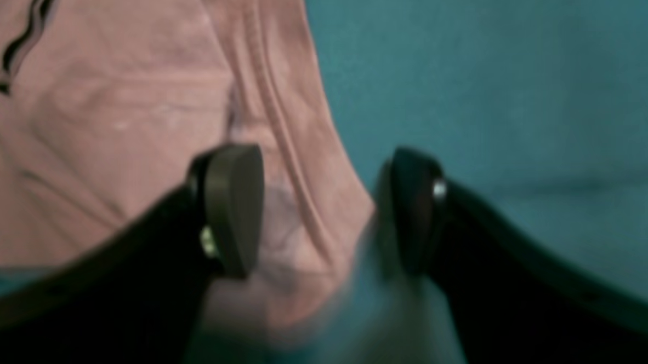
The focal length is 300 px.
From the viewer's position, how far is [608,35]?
9.3cm

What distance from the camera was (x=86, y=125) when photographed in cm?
12.1

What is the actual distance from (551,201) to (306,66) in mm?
98

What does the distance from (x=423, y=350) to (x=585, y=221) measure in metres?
0.072

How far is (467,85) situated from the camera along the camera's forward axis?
10.3 centimetres

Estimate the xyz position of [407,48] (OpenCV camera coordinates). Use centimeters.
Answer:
(3.0, -4.8, 10.8)

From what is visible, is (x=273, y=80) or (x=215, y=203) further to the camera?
(x=273, y=80)

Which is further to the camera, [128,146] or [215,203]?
[128,146]

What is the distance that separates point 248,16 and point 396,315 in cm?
13.1

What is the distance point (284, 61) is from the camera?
0.117m

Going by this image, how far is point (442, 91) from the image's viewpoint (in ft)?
0.346

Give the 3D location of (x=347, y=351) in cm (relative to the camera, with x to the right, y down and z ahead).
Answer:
(0.9, 6.8, 12.0)

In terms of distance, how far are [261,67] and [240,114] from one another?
21 millimetres

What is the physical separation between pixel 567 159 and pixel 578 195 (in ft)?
0.040

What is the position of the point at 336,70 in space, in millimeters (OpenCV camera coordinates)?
(5, -43, 114)

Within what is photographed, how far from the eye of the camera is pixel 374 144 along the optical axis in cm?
11.2

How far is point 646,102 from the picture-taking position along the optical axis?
9.1 centimetres

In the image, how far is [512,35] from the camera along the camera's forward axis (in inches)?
3.91

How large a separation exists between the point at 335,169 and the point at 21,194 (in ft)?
0.464

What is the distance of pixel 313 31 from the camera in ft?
0.379
